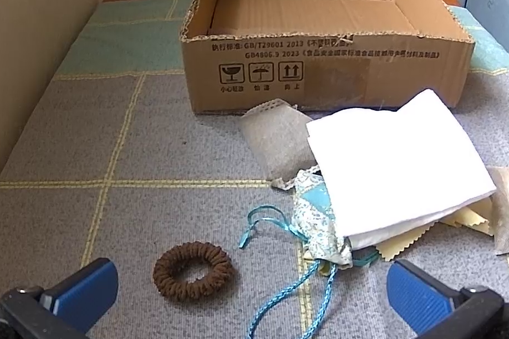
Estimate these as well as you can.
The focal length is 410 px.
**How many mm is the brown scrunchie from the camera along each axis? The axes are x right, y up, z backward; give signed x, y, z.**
(-49, -59, -245)

